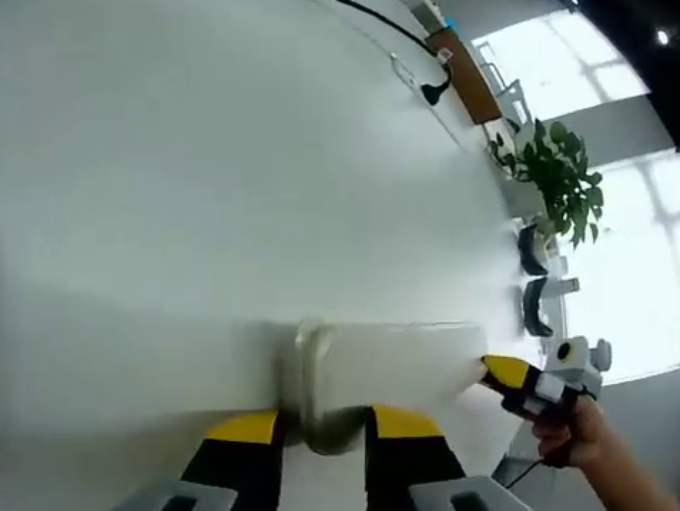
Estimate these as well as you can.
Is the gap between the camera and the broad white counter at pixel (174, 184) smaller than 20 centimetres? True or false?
True
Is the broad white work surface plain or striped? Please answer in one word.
Plain
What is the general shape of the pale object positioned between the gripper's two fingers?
Elongated, with a rounded end
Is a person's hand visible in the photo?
Yes, a person's hand is visible at the lower right.
